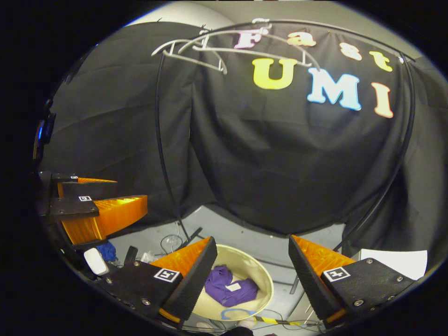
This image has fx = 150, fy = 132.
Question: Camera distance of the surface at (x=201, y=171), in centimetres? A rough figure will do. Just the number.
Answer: 140

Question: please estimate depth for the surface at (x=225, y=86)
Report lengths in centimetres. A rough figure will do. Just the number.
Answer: 96

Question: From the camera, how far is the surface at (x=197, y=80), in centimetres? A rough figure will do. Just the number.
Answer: 102

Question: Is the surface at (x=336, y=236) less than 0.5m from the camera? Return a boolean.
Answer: false

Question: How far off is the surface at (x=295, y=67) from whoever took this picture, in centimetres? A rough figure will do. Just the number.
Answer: 66

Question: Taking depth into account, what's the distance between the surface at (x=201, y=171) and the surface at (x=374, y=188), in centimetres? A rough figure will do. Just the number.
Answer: 147

